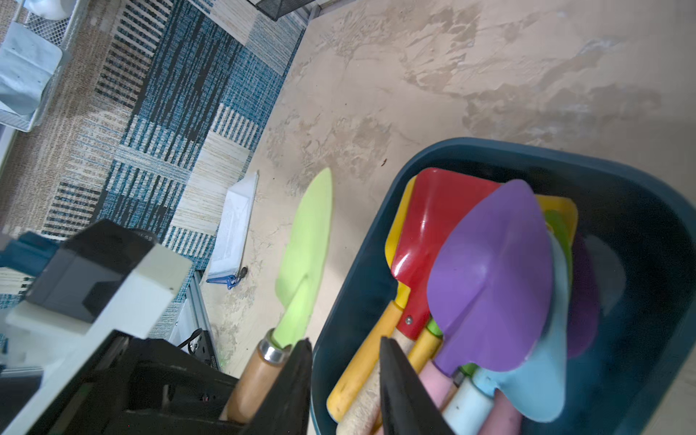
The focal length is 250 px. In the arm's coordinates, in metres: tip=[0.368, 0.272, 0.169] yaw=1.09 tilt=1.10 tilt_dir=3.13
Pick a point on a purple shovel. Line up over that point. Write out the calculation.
Purple shovel: at (489, 278)
Spot straight below the gripper: (439, 352)
Offset right in the image ≈ 0.039 m
Offset up in the image ≈ 0.037 m
Image right, in the arm's axes = (cos(yaw), sin(yaw)) = (cos(1.09), sin(1.09)) = (0.462, 0.887)
Image up, in the arm's axes = (-sin(yaw), cos(yaw)) = (-0.887, 0.462)
Move = offset right × image right + offset up × image up = 0.039 × (0.462, 0.887) + 0.037 × (-0.887, 0.462) = (-0.015, 0.052) m
Goal = tip + move = (0.368, 0.272) + (-0.015, 0.052) = (0.353, 0.324) m
Distance to move = √((-0.015)² + 0.052²) = 0.054 m
Lined up before the move (within 0.02 m)? 0.054 ≥ 0.02, so no
